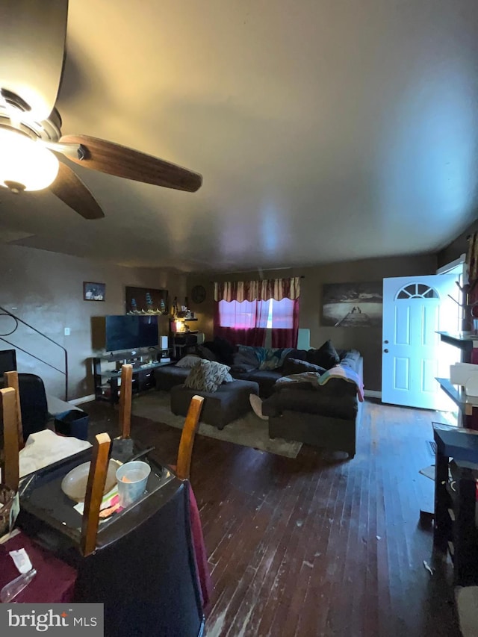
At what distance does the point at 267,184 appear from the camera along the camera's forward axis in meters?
1.88

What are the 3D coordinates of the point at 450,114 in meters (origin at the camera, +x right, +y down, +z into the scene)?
(0.97, -0.93, 1.23)

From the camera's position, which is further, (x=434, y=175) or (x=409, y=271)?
(x=409, y=271)

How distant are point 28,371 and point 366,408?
16.3 ft

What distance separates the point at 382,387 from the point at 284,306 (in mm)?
2298

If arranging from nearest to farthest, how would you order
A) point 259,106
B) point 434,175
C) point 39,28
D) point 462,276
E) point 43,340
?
point 39,28 → point 259,106 → point 434,175 → point 462,276 → point 43,340

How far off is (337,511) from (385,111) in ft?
8.16

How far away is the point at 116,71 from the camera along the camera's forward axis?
3.24 feet

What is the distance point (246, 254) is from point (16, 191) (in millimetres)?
3321

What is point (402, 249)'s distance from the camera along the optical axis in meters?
3.91

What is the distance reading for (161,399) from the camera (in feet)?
14.7

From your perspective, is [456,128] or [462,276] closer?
[456,128]

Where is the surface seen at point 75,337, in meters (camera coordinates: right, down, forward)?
(-2.61, 0.31, 4.30)

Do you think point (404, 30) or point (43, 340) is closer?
point (404, 30)

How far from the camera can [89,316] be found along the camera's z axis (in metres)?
4.50

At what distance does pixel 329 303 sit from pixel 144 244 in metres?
3.46

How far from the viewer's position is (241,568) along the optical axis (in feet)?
5.08

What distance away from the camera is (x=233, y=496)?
216 cm

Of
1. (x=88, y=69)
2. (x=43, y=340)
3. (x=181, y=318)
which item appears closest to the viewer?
(x=88, y=69)

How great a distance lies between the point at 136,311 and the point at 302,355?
3295mm

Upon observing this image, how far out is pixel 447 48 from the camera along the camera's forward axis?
910 mm

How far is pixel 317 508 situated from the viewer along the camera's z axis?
2031mm

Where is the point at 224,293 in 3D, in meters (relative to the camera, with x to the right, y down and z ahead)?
(-0.34, -0.59, 6.21)
